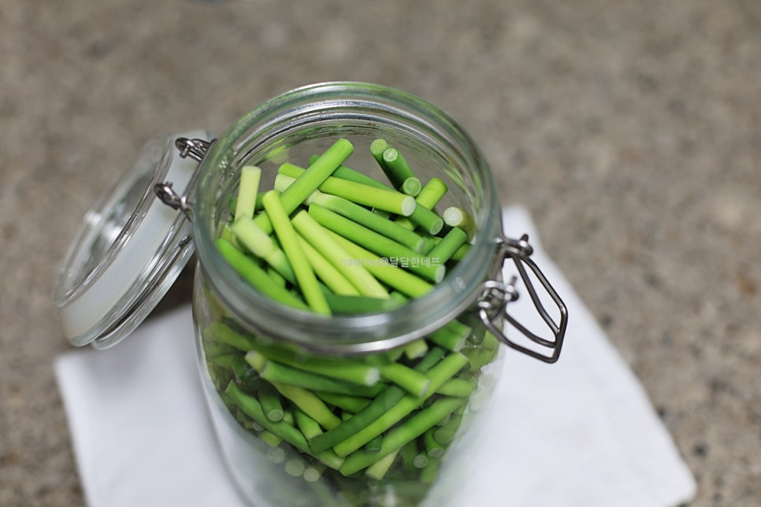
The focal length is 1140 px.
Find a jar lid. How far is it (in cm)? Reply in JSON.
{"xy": [128, 249], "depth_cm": 41.6}
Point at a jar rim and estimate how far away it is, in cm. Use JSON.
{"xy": [358, 324], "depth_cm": 36.4}
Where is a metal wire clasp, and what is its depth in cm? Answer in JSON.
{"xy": [509, 294], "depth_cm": 39.4}
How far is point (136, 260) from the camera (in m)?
0.417
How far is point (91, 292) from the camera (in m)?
0.424
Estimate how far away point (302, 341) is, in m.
0.375
